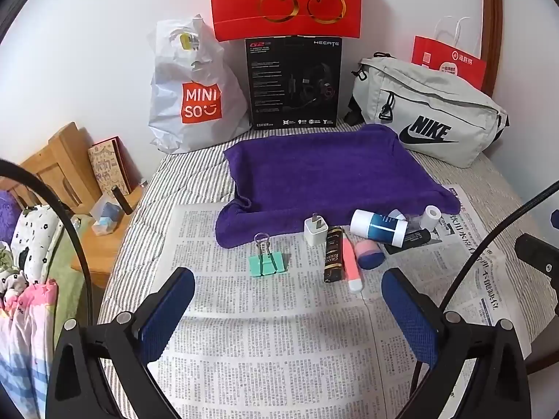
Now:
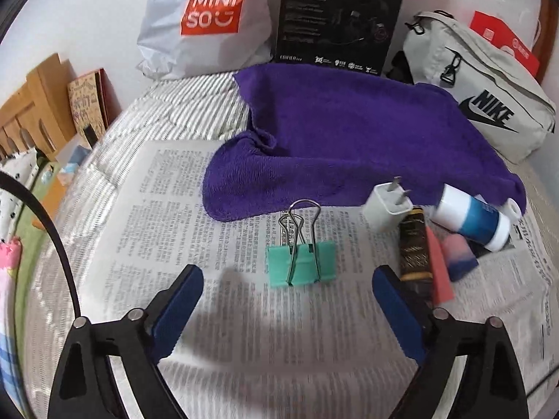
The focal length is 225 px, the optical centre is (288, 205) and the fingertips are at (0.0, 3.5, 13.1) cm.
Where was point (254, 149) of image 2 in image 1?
[239, 210]
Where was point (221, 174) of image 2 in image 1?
[224, 225]
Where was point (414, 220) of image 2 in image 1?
[334, 235]
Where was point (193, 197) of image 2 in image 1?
[210, 237]
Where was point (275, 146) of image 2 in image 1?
[251, 205]
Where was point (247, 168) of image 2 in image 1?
[236, 221]
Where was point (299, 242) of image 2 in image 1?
[265, 253]
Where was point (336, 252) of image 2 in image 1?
[286, 257]
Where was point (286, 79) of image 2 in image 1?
[259, 152]
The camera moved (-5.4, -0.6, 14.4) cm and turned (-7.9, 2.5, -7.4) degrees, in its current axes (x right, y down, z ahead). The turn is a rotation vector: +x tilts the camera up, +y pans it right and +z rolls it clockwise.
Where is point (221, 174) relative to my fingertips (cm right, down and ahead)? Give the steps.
Same point in image 1: (224, 225)
Lens distortion: too large to triangulate
Depth: about 14.5 cm
Right of the camera: about -4.5 cm
Down from the camera: about -2.1 cm
From the fingertips = (right, down, depth) - fingertips = (-4.5, -2.1, 14.5) - (0.0, 3.5, 13.1) = (-4.5, -5.6, 1.4) cm
Between the fingers? no
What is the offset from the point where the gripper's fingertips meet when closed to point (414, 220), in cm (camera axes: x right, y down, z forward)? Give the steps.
Same point in image 1: (334, 235)
Lens distortion: too large to triangulate
Depth: about 15.8 cm
Right of the camera: about 10.0 cm
Down from the camera: about 1.2 cm
From the fingertips = (right, down, depth) - fingertips = (10.0, 1.2, 15.8) - (0.0, 3.5, 13.1) = (10.0, -2.3, 2.7) cm
Between the fingers? no
